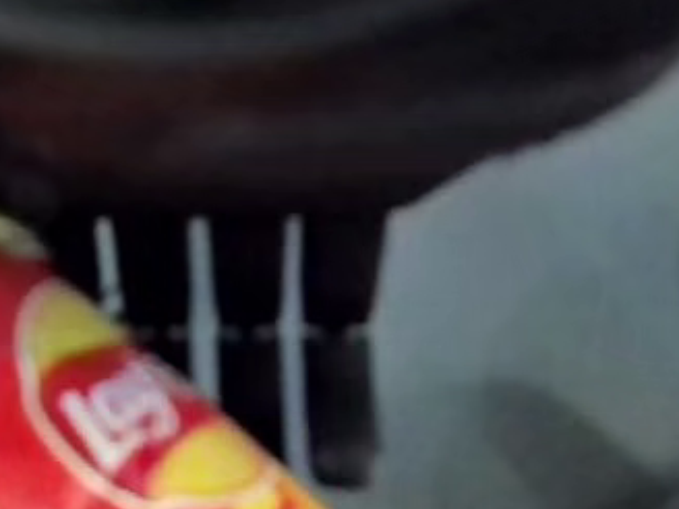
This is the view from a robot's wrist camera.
Depth to pixel 506,396, please.
=> 9.7in
depth of pixel 495,450
=> 9.7in
Please compute the straight-line distance between pixel 495,450 and pixel 94,363.
=> 8.0in
Give me the depth of pixel 94,363.
=> 2.9in
